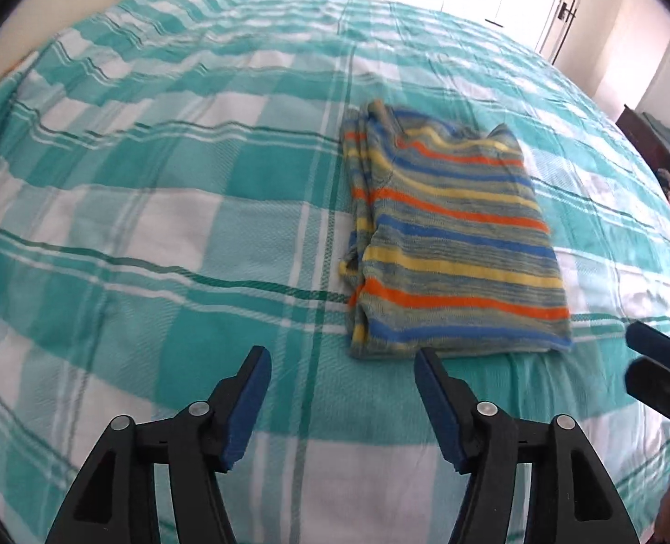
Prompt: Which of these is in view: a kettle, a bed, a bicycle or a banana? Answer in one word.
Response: Bed

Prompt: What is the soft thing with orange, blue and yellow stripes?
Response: A folded piece of fabric

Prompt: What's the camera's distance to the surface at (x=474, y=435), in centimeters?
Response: Looks like 6.4 cm.

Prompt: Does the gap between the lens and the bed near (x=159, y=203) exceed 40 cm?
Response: no

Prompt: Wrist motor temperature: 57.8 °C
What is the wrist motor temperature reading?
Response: The wrist motor temperature reads 57.8 °C.

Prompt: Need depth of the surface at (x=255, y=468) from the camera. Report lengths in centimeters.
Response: Looks like 11.3 cm.

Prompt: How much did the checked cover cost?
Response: I can't tell the cover's price from a photo.

